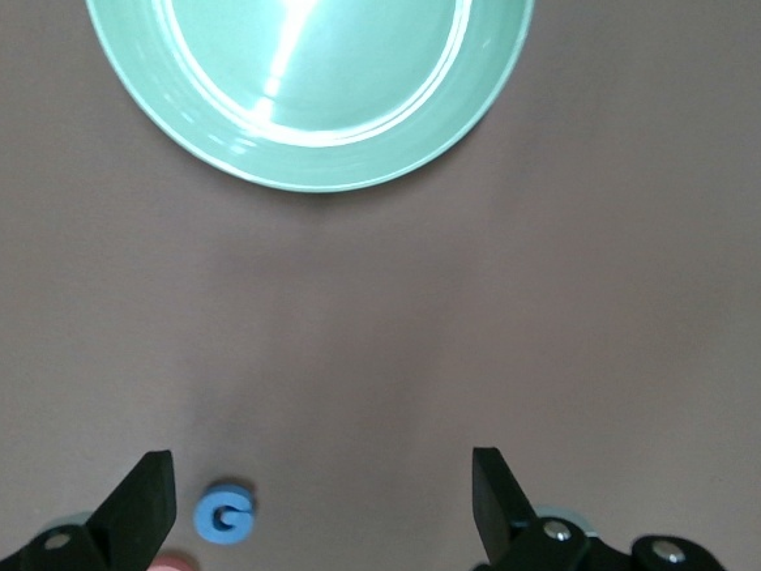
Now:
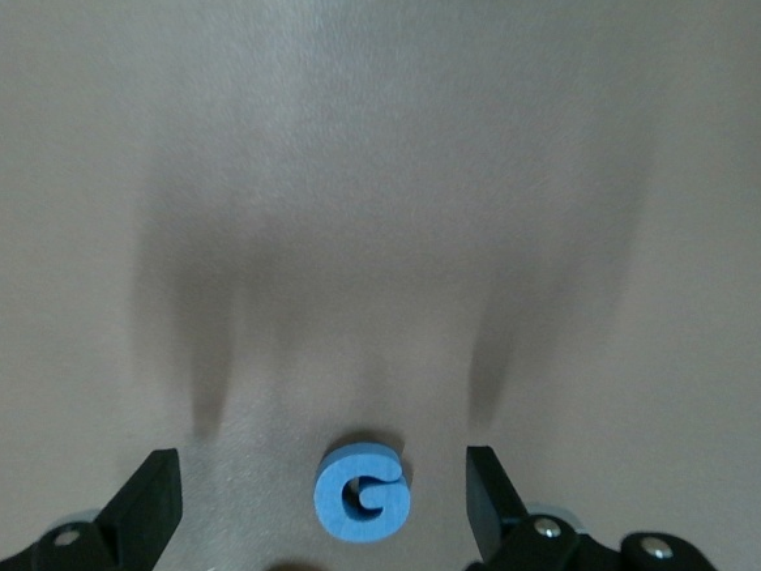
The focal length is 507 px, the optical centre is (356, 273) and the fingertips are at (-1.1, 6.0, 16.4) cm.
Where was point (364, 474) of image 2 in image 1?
[227, 504]
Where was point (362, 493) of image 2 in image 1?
[224, 515]
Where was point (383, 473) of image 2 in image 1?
[238, 505]
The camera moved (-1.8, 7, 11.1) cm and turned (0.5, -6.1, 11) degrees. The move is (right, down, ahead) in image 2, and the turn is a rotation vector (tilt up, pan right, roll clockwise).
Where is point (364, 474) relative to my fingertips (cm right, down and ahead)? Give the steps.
Match in image 1: (227, 504)
Lens distortion: small
With the camera's turn undone = (227, 504) rotated by (-0.5, 6.1, -11) degrees = (328, 521)
Disparity in y = 521 - 474 = 47 px
Pixels from centre = 521 - 273 = 248 px
Depth = (focal length * move down - pixels from centre * move ahead) / disparity = (507 * 7 - 248 * 11.1) / 47 = (3549 - 2752.8) / 47 = 796.2 / 47 = 16.9 cm
Right of the camera = (x - centre x) * depth / focal length = (364 - 356) * 16.9 / 507 = 0.3 cm
Down from the camera = (y - centre y) * depth / focal length = (474 - 273) * 16.9 / 507 = 6.7 cm
From the fingertips = (right, down, depth) - fingertips = (0.3, 6.7, 16.9) - (-1.1, 6.0, 16.4) = (1.4, 0.7, 0.5) cm
Between the fingers? maybe
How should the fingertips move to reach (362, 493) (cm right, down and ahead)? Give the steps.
Match in image 1: (224, 515)
Lens distortion: small, but the shift is too small to rely on once the turn is undone
Estimated depth ≈ 16.4 cm
Right of the camera = (x - centre x) * depth / focal length = (362 - 356) * 16.4 / 507 = 0.2 cm
Down from the camera = (y - centre y) * depth / focal length = (493 - 273) * 16.4 / 507 = 7.1 cm
From the fingertips = (right, down, depth) - fingertips = (0.2, 7.1, 16.4) - (-1.1, 6.0, 16.4) = (1.3, 1.1, 0.0) cm
Between the fingers? maybe
